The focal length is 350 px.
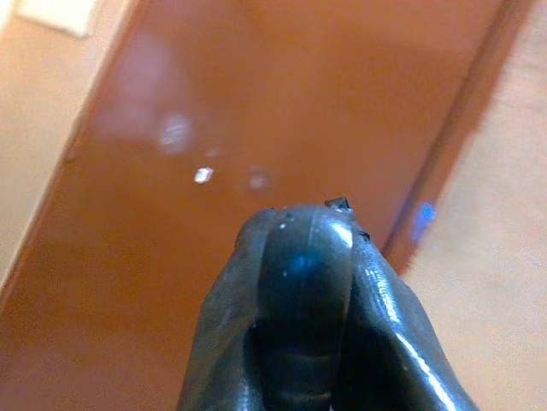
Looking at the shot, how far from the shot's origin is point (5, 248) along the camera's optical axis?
916mm

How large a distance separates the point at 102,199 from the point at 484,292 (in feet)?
2.70

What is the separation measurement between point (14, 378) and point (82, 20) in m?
0.93

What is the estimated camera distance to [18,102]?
0.93 metres

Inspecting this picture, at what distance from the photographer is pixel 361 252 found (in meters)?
0.07

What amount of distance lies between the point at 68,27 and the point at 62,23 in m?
0.03

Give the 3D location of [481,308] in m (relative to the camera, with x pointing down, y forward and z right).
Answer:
(0.168, 0.539, 0.326)

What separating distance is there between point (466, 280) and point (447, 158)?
0.653 feet

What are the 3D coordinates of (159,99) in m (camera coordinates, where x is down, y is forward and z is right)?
(-0.247, 0.839, -0.277)

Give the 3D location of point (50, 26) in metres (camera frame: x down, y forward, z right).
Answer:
(-0.463, 0.917, -0.592)

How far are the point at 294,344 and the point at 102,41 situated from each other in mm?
1024

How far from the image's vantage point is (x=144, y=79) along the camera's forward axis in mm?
853

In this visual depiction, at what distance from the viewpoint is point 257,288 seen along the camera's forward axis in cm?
6.3

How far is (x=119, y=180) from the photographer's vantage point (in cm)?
84.1

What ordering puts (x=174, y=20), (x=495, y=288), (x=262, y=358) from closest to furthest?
(x=262, y=358), (x=495, y=288), (x=174, y=20)

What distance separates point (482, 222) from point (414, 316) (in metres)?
0.60

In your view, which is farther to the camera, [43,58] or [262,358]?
[43,58]

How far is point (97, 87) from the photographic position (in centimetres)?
87.4

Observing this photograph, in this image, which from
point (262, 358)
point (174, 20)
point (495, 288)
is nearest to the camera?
point (262, 358)

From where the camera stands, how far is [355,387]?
0.06 meters

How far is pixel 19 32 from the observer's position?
0.94m

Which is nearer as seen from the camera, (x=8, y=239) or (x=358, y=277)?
(x=358, y=277)
